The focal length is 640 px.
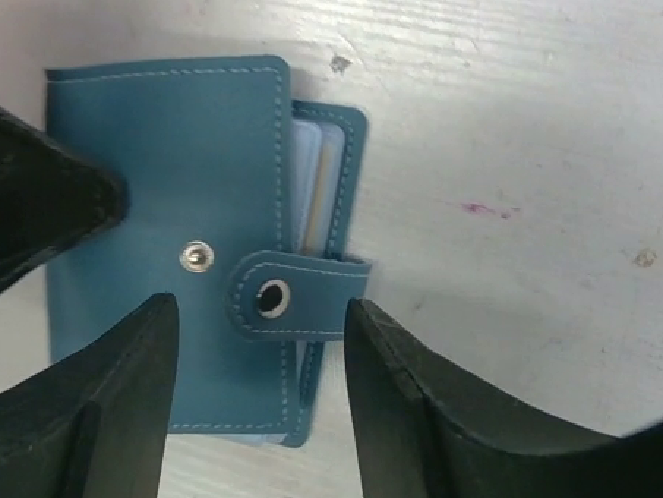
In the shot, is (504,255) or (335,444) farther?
(335,444)

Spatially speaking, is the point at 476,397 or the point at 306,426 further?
the point at 306,426

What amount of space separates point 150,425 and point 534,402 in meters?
0.115

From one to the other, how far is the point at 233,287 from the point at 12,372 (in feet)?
0.338

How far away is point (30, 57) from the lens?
18.9cm

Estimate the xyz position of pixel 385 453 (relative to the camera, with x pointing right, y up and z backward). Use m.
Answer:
(0.008, -0.032, -0.100)

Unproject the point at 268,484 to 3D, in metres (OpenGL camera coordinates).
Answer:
(-0.021, -0.076, -0.206)

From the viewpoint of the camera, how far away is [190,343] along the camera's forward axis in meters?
0.175

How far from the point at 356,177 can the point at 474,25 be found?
0.050m

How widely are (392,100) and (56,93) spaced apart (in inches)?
3.44

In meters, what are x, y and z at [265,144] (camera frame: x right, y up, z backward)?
(-0.017, 0.027, -0.163)

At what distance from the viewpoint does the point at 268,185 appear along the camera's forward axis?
0.542 feet

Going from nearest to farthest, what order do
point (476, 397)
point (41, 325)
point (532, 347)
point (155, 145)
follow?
point (476, 397), point (155, 145), point (532, 347), point (41, 325)

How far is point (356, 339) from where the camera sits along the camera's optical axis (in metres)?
0.130

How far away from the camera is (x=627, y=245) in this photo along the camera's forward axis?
0.561ft

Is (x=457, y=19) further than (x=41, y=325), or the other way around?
(x=41, y=325)

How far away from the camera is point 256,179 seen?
165 mm

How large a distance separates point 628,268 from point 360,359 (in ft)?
0.288

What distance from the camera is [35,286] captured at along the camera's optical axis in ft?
0.676

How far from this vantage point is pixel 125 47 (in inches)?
7.20

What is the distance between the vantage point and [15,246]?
0.134 m

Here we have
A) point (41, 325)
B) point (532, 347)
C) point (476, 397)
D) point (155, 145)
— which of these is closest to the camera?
point (476, 397)

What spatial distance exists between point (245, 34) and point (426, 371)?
0.117 metres
